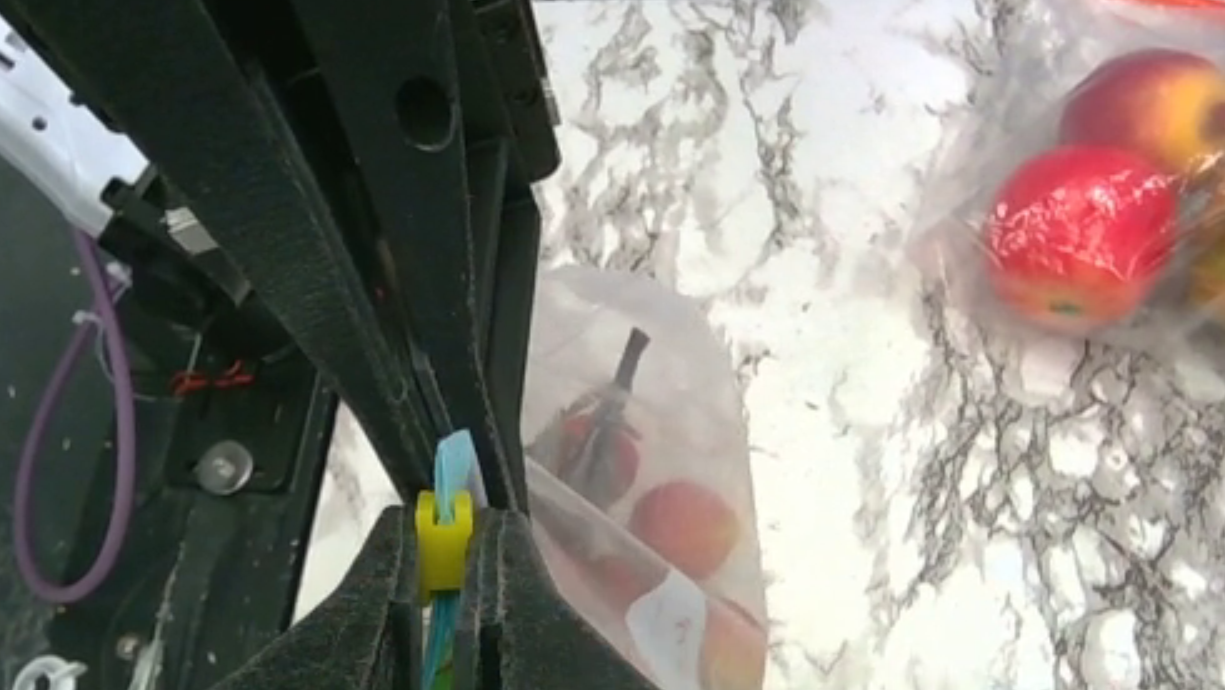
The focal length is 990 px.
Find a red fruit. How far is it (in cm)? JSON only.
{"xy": [1081, 236], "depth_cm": 41.7}
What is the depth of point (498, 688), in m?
0.08
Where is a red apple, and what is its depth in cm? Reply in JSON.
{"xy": [1163, 106], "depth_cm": 43.6}
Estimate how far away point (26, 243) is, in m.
0.61
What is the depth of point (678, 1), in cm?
60.5
